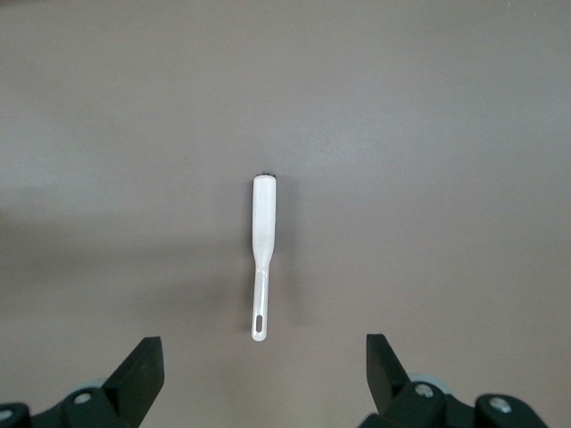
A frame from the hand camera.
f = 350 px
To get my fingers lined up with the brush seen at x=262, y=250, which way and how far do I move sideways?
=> Left by 2.7 cm.
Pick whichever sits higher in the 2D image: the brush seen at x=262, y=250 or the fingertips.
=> The brush seen at x=262, y=250.
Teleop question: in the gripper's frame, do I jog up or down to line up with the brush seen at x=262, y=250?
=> Down.
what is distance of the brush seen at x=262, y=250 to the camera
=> 57.3 cm.
